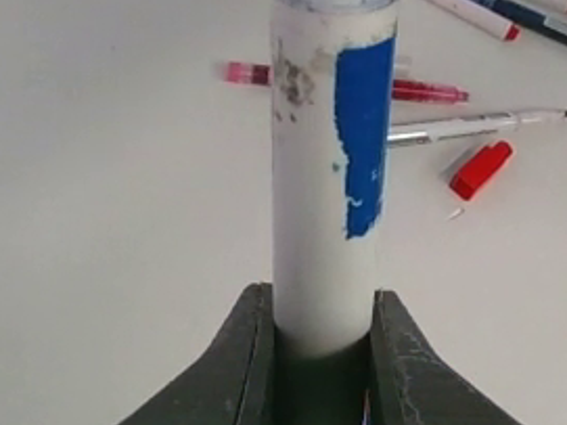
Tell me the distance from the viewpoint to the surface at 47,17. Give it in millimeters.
391 mm
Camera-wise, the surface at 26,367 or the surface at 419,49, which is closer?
the surface at 26,367
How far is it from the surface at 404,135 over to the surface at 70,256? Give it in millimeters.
158 mm
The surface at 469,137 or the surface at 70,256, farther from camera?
the surface at 469,137
